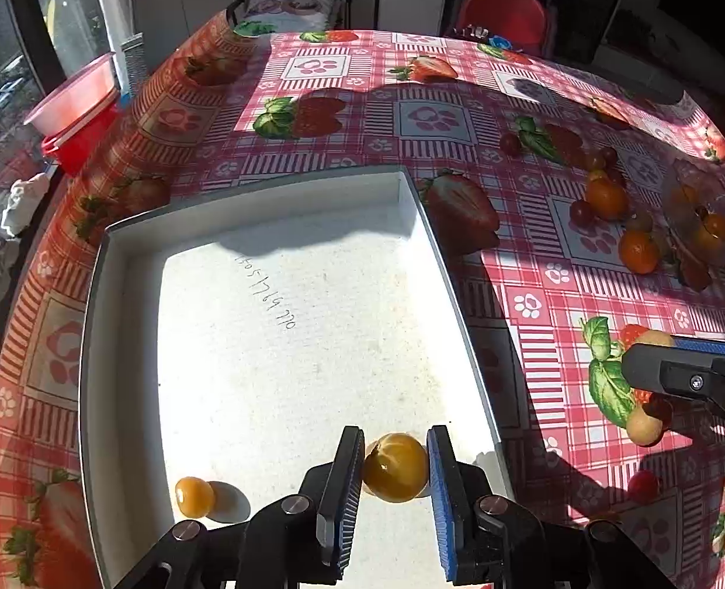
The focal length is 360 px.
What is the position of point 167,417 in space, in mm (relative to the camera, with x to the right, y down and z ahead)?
(-112, 65, 174)

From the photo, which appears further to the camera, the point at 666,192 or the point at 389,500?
the point at 666,192

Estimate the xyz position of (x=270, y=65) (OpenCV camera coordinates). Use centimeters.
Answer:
(-12.0, -29.0, 37.8)

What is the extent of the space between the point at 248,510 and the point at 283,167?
243 millimetres

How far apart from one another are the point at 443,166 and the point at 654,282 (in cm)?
20.3

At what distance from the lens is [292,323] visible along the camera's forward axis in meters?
0.203

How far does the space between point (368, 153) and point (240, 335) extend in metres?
0.179

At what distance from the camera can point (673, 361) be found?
9.5 cm

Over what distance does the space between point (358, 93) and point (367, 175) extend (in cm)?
17.8

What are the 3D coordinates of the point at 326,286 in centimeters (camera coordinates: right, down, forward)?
(-2.1, -0.5, 21.4)

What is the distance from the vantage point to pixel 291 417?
0.580ft

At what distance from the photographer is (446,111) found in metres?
0.318

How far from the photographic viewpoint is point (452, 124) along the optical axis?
0.308 m

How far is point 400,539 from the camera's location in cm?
14.7

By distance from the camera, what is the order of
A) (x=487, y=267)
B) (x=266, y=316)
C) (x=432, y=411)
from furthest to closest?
(x=487, y=267) → (x=266, y=316) → (x=432, y=411)

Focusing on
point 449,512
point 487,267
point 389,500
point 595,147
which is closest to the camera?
point 449,512

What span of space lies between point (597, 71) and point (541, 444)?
2.506m

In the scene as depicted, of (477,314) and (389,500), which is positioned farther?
(477,314)

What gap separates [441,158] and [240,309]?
0.644ft

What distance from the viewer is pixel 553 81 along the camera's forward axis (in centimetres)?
39.2

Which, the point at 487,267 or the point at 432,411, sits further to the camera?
the point at 487,267

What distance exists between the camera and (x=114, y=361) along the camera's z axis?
0.612 feet

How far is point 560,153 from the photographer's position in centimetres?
30.2
